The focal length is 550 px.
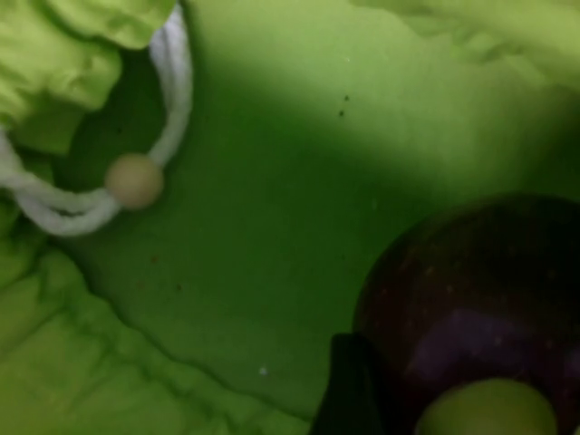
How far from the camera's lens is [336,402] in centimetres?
8.7

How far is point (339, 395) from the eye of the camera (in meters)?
0.089

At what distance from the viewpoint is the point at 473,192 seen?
0.569 ft

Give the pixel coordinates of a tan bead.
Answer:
[134,179]

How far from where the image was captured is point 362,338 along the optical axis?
0.111 metres
